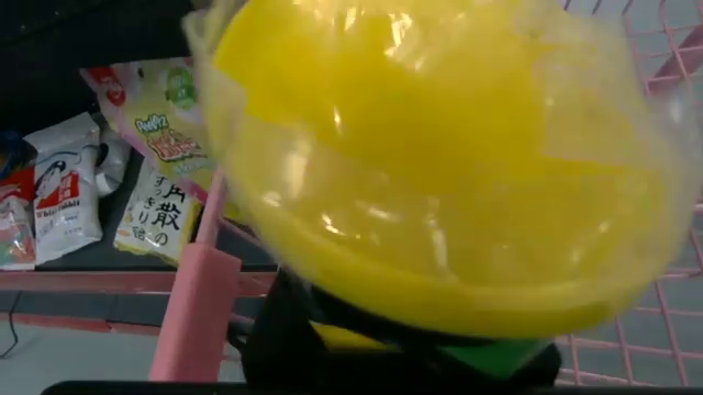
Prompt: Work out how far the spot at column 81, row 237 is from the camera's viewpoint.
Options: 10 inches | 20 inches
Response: 20 inches

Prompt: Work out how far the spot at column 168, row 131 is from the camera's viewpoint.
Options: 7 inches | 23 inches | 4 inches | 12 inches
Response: 12 inches

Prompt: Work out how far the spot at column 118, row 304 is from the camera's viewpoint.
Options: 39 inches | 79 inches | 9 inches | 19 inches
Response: 39 inches

